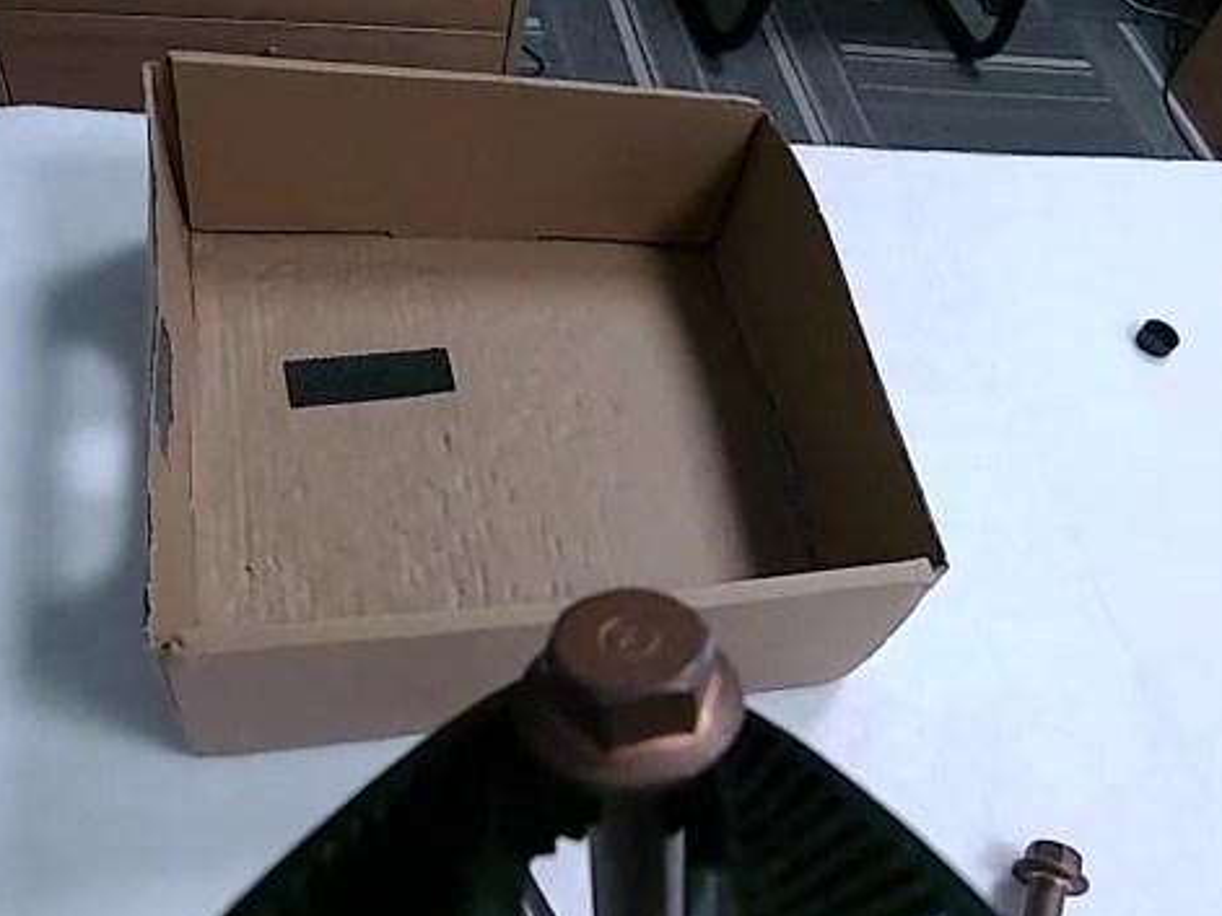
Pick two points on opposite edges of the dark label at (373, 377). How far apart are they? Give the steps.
True span ≈ 5.0 cm
Endpoints: (287, 384), (452, 371)
Apparent span = √((452 - 287)² + (384 - 371)²) = 166 px
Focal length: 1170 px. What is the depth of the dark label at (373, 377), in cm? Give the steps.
Distance from the camera = focal length · true span / apparent span = 1170 · 5.0 / 166 = 35.2 cm
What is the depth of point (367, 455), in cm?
34.7
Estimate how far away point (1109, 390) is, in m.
0.45
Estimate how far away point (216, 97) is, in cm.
33.8
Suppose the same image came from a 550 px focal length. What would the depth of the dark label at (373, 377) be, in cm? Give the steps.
Distance from the camera = focal length · true span / apparent span = 550 · 5.0 / 166 = 16.6 cm
